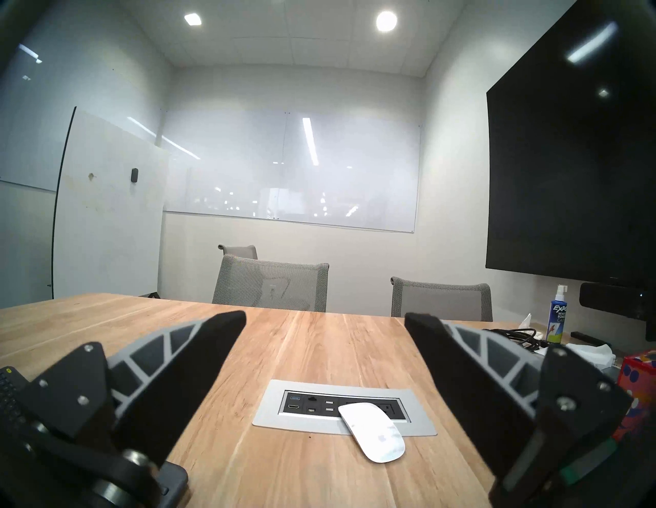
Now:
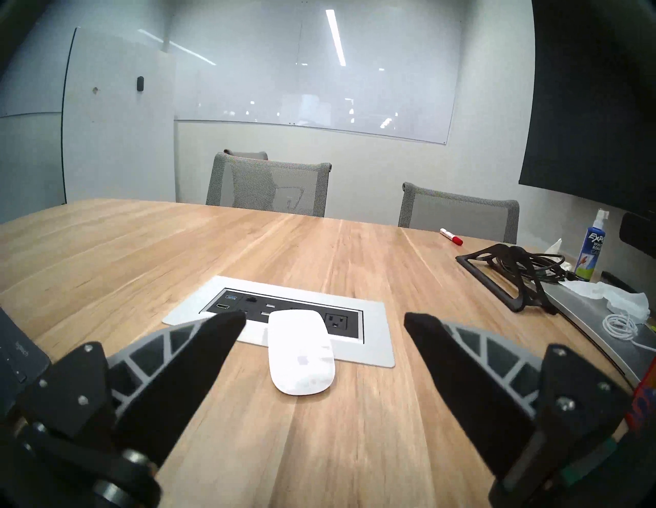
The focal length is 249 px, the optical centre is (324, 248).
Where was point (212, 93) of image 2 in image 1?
[202, 189]
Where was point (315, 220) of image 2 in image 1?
[322, 316]
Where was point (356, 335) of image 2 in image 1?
[403, 417]
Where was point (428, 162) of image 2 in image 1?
[400, 249]
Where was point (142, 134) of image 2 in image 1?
[132, 224]
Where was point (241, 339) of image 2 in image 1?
[323, 432]
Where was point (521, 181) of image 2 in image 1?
[487, 266]
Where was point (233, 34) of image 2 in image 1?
[223, 138]
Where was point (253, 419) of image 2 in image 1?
[364, 483]
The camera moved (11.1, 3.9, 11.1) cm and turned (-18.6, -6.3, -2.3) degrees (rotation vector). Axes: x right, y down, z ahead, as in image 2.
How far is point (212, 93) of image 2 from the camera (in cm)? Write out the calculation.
Same point in image 1: (202, 189)
Lens distortion: too large to triangulate
Depth by eye ≈ 234.4 cm
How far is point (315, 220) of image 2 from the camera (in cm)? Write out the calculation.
Same point in image 1: (322, 316)
Lens distortion: small
Corrected for the turn = (322, 316) rotated by (18.6, 6.3, 2.3) degrees = (348, 234)
Parallax in x = 348 - 315 = 33 px
Pixels from centre = 348 - 324 = 24 px
Depth = (focal length · move right - pixels from centre · move ahead) / parallax = (249 · 11.1 - 24 · 11.1) / 33 = (2763.9 - 266.4) / 33 = 2497.5 / 33 = 75.7 cm
